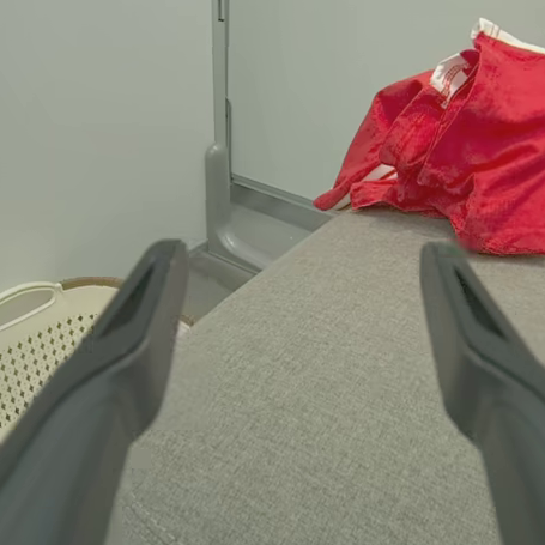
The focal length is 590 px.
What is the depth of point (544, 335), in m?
0.335
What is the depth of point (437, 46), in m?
0.888
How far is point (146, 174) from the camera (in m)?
0.806
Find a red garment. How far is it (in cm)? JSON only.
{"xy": [479, 138], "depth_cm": 40.8}
